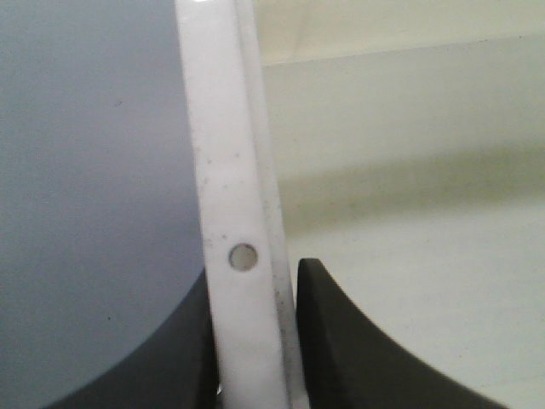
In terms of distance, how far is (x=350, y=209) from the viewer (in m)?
0.294

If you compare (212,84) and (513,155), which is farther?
(513,155)

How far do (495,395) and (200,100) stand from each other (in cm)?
33.4

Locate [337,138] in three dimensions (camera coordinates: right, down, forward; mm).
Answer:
(54, -33, 302)

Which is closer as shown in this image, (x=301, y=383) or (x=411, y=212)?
(x=301, y=383)

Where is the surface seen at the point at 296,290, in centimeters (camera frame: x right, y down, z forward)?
(0.9, 2.8, 11.1)

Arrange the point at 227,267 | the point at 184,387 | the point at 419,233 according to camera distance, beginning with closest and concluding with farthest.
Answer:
the point at 184,387
the point at 227,267
the point at 419,233

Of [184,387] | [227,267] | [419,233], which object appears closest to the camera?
[184,387]

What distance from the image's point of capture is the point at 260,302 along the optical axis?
0.088 m

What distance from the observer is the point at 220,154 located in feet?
0.300

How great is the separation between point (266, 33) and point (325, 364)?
9.44 inches

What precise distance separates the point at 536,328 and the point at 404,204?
129 millimetres

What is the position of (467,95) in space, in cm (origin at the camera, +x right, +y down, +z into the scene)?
(15.1, -6.5, 31.0)

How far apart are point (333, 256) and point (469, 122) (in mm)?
139

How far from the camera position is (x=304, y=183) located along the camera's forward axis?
0.990 feet

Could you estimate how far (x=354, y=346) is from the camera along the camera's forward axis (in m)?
0.076

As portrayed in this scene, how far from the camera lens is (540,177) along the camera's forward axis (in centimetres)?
31.3

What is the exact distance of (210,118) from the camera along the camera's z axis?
9.2cm

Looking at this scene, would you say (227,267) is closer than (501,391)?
Yes

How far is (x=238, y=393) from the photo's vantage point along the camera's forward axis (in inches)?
3.41

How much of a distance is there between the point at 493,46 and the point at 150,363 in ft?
1.129

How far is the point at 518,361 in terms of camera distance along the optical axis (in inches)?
11.70

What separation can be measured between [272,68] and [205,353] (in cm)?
27.0
